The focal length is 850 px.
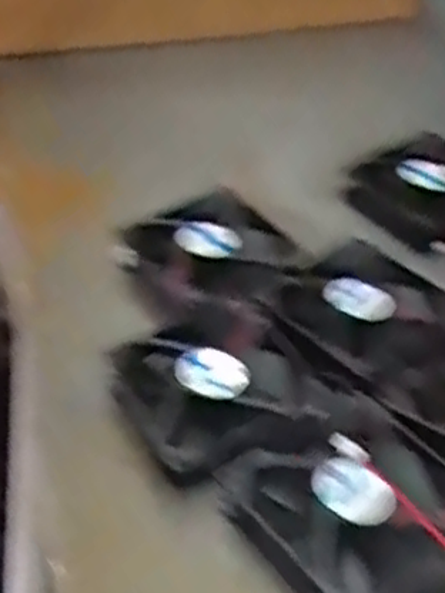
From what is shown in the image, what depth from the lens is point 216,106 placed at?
0.878m

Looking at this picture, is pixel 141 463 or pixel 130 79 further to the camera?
pixel 130 79

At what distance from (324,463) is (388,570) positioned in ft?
0.181

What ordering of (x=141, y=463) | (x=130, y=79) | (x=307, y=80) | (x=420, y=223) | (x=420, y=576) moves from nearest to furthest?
(x=420, y=576), (x=141, y=463), (x=420, y=223), (x=130, y=79), (x=307, y=80)

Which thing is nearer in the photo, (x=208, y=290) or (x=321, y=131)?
(x=208, y=290)

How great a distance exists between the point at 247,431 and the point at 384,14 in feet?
1.893

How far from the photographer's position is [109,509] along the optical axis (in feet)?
1.484

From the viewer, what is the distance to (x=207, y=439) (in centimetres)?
44.5

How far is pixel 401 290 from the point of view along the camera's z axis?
515 millimetres

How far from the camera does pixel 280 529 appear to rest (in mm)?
421

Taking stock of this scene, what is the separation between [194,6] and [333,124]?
0.215 m

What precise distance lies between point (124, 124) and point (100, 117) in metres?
0.030

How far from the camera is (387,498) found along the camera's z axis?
1.310 ft

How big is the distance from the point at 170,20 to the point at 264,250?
1.242 feet

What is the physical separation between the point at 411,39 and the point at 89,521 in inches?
25.68

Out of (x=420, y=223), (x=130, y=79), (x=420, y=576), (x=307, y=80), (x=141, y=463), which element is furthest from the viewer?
(x=307, y=80)

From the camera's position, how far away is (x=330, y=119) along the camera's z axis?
3.063 ft

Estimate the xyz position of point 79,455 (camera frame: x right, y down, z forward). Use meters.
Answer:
(-0.078, 0.087, 0.474)

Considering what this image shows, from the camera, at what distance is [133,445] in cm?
45.6

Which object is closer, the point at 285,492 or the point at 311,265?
the point at 285,492

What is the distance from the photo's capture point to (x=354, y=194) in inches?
24.21

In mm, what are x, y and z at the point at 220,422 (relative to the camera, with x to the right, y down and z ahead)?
(-1, 65, 445)

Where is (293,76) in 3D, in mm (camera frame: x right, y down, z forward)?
(75, -233, 888)
